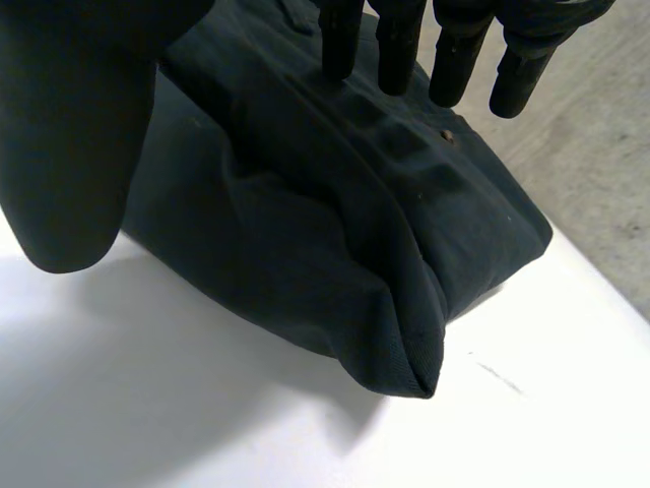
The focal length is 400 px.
Q1. From where this photo was taken, how far away is the spot at (600, 315) in inches? Roughly is fine. Tell me briefly.
A1. It's 17 inches away.

Q2. Depth of the spot at (573, 194) from the viewer in inches? Roughly is fine. Tell me briefly.
A2. About 25 inches.

Q3. Which is closest to the camera between the spot at (522, 319) and the spot at (639, 230)? Tell me briefly.
A3. It's the spot at (522, 319).

Q4. What's the range from the camera to the spot at (370, 432) in inches? Roughly is fine. Tell me briefly.
A4. That's 6 inches.

